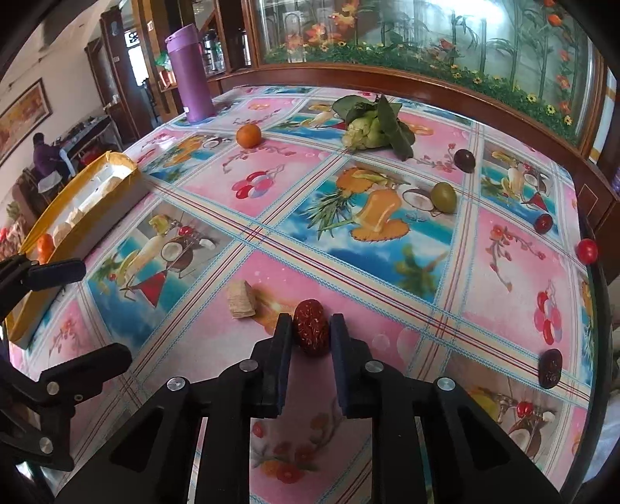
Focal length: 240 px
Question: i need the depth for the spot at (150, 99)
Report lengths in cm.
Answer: 280.5 centimeters.

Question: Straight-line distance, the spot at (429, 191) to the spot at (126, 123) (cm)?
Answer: 427.5 centimeters.

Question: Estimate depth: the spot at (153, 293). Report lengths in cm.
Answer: 15.2 centimeters.

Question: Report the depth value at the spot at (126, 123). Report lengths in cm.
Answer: 246.2 centimeters.

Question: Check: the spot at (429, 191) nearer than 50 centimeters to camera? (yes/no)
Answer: Yes.

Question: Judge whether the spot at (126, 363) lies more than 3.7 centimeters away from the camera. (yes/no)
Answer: Yes.

